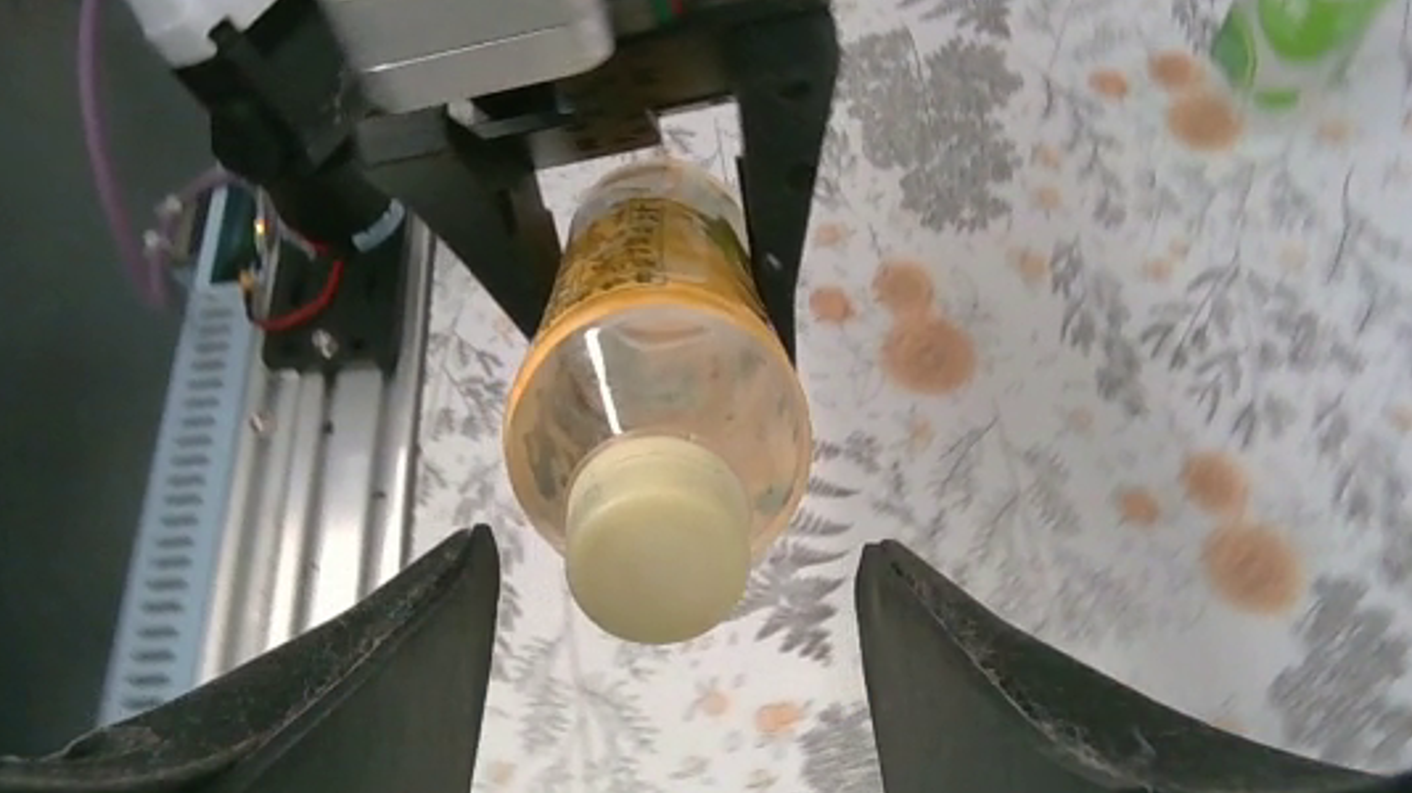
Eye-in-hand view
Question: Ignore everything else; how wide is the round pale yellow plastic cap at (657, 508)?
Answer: Somewhere near 28 millimetres.

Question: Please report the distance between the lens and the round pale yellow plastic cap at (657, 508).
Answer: Estimated at 156 millimetres.

